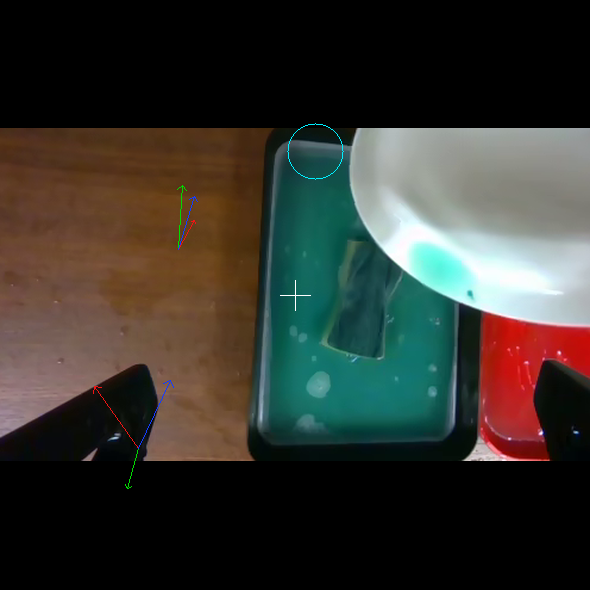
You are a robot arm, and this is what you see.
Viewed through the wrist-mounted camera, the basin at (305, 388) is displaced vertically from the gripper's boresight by 17.8 cm down.
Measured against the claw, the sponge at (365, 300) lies right.
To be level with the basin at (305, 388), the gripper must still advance 16.9 cm.
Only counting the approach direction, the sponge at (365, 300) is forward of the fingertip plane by 20.6 cm.
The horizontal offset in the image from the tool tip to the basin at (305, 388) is 3.7 cm left.
